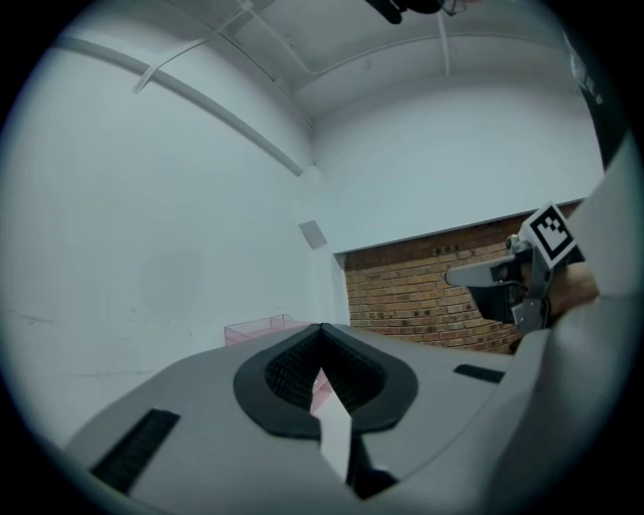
closer to viewer the spot at pixel (434,318) vs the spot at pixel (204,149): spot at pixel (204,149)
the spot at pixel (434,318) to the spot at pixel (365,199) dist (cm): 96
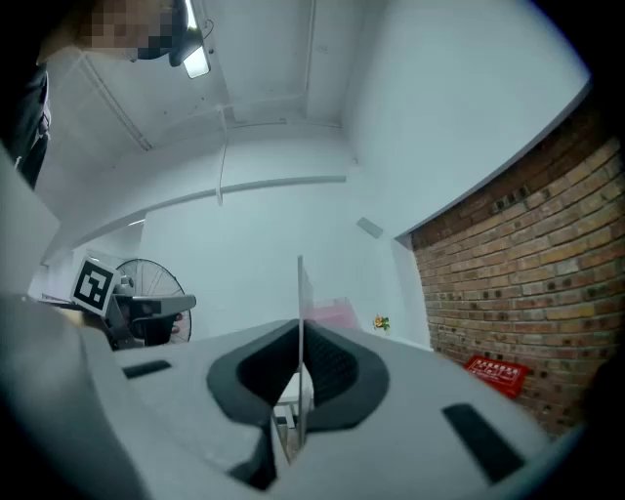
the spot at pixel (175,260) to the spot at pixel (341,268) dist (cm): 143
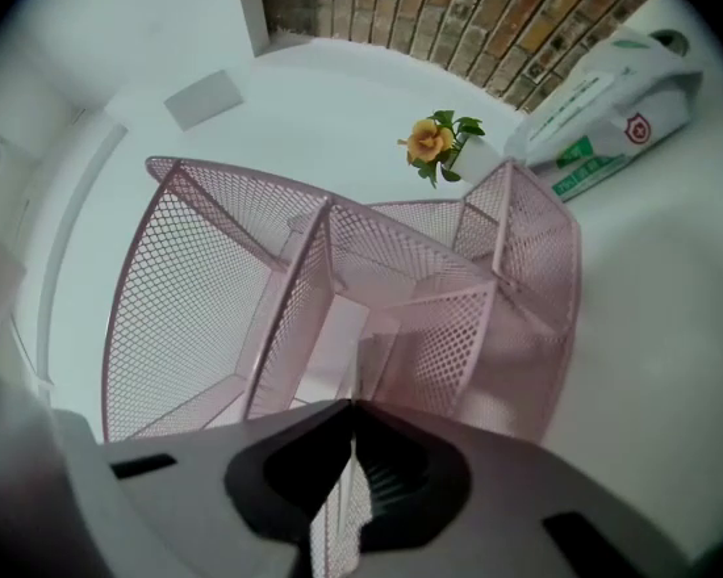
the spot at pixel (346,336) to the spot at pixel (367,142) dist (cm): 52
